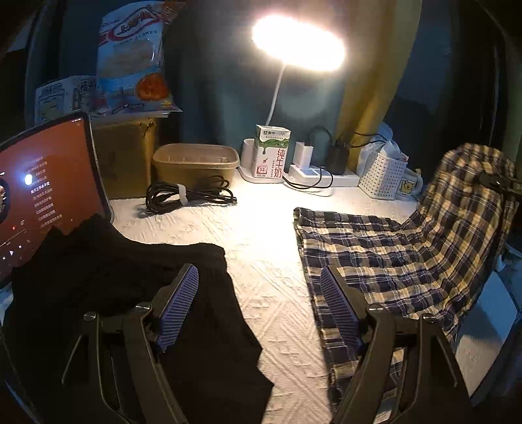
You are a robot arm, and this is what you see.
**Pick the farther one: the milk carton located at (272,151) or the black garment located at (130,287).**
the milk carton

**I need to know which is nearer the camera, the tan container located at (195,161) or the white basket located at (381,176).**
the tan container

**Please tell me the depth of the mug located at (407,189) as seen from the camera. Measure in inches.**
17.8 inches

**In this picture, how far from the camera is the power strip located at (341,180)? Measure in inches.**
18.3 inches

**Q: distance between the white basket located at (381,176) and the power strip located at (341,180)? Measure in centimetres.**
10.4 centimetres

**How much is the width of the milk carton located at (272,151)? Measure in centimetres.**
6.8 centimetres

